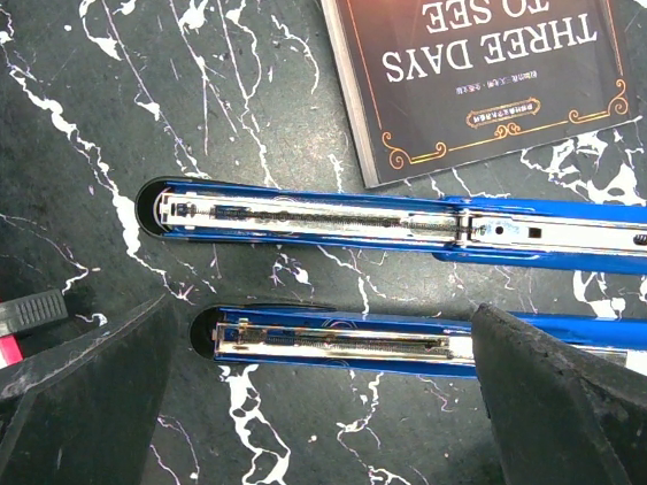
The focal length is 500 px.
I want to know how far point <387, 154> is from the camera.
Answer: 22cm
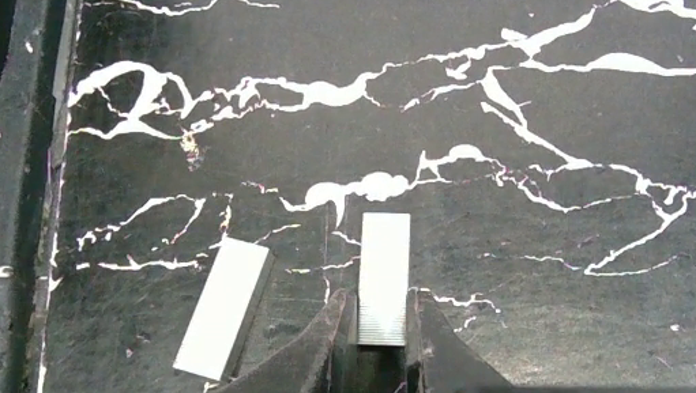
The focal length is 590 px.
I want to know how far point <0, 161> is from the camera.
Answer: 18cm
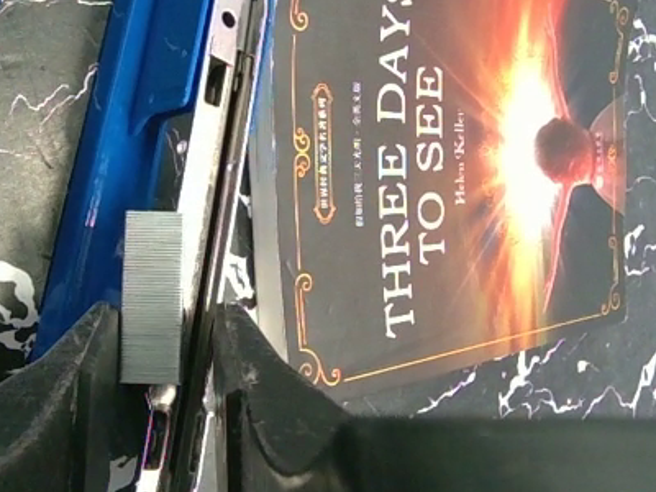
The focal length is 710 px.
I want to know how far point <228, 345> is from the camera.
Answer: 11cm
